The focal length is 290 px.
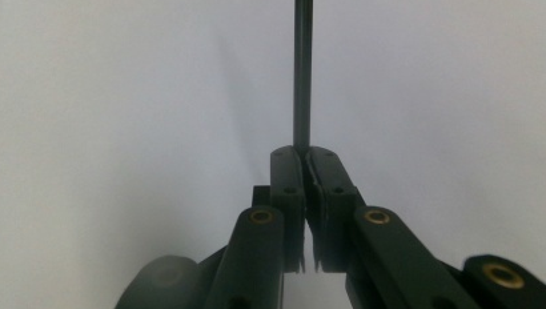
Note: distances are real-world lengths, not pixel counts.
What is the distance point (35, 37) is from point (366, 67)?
8.99 inches

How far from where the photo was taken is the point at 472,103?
18.2cm

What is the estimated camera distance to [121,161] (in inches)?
6.52

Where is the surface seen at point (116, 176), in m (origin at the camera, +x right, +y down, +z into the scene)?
(-0.088, 0.012, 0.162)

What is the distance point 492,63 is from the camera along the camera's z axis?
0.194 metres

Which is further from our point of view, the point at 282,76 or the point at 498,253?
the point at 282,76

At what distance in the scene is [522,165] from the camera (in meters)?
0.166

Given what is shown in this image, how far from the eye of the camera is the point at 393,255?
57mm

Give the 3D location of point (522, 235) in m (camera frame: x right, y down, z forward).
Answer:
(0.133, 0.043, 0.152)

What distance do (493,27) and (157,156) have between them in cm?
24.8

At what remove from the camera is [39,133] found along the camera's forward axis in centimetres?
17.1

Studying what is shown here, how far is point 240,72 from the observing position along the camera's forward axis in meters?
0.190

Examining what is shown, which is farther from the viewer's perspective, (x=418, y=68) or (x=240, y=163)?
(x=418, y=68)

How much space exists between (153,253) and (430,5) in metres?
0.250

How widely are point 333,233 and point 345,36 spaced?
167mm

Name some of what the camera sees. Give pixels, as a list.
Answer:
- thin dark stick [301, 67]

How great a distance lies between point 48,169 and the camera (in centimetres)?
16.3

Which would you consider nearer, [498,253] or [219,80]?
[498,253]
